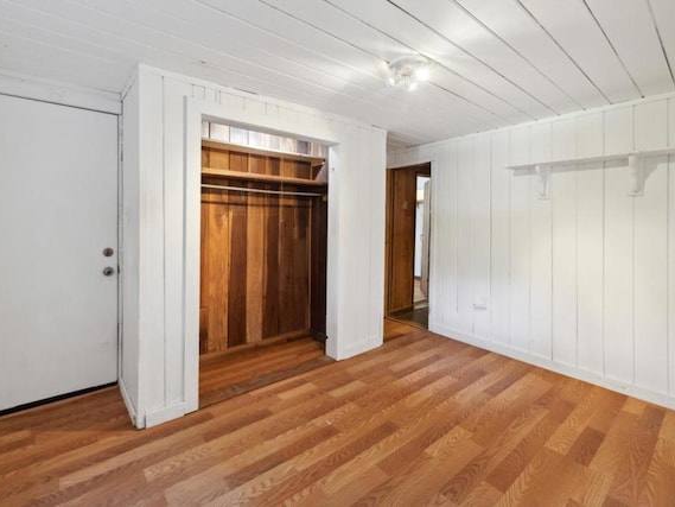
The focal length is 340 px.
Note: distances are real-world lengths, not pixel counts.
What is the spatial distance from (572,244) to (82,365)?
3.84 meters

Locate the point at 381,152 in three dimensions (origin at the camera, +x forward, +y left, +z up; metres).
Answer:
(3.34, -0.43, 0.99)

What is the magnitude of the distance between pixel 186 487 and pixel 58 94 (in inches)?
98.3

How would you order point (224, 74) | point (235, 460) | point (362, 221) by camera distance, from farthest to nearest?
1. point (362, 221)
2. point (224, 74)
3. point (235, 460)

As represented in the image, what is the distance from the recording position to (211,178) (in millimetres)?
2910

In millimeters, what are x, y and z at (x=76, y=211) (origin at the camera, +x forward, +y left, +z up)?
(2328, 1796, 286)

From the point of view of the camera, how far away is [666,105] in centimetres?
233

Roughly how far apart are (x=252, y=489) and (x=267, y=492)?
7 cm

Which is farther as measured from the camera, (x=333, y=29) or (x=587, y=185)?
(x=587, y=185)

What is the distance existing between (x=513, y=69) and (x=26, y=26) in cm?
253

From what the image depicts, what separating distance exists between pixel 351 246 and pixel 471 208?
133cm

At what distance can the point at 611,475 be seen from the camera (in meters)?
1.69

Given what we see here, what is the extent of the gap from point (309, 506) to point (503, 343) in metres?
2.47

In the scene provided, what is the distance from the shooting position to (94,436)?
1.93 metres

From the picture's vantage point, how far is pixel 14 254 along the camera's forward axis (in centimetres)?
214

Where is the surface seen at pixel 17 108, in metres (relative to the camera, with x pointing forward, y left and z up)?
(2.11, 2.00, 0.90)

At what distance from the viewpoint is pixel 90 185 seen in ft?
7.77

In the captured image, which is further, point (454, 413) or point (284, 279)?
point (284, 279)

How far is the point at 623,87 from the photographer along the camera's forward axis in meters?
2.24

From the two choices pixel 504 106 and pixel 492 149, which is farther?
pixel 492 149

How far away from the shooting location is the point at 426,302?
18.0 feet

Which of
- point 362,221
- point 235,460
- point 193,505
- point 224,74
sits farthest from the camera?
point 362,221

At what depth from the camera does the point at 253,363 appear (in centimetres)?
297
